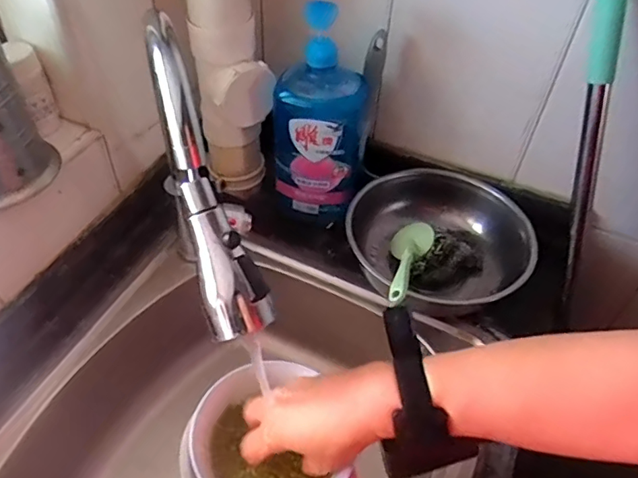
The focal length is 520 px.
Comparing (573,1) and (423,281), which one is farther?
(423,281)

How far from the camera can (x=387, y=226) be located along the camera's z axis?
0.709m

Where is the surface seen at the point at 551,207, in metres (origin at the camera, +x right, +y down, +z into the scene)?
(0.307, -0.043, 0.728)

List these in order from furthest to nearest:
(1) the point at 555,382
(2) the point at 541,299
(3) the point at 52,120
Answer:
(2) the point at 541,299 > (3) the point at 52,120 > (1) the point at 555,382

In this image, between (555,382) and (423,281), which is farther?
(423,281)

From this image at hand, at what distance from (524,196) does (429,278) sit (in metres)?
0.190

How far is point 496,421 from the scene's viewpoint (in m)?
0.368

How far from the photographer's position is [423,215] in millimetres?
714

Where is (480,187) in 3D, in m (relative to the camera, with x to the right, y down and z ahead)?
(0.212, -0.069, 0.717)

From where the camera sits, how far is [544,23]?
60.4 centimetres

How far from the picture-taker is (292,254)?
2.335 feet

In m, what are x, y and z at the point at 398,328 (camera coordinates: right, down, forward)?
(0.060, 0.069, 0.414)

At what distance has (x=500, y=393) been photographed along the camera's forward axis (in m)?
0.364

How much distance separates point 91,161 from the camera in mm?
600

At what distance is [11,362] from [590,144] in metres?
0.694

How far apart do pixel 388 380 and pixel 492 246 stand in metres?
0.366

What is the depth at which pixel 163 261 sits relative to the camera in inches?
26.51

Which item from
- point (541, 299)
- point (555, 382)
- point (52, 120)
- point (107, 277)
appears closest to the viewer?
point (555, 382)

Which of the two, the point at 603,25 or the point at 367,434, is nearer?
the point at 367,434

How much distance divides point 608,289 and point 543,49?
1.127ft

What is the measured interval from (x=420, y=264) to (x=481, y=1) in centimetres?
31.6

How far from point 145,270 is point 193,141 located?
0.335 m

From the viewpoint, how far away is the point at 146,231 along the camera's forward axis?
65.4 cm
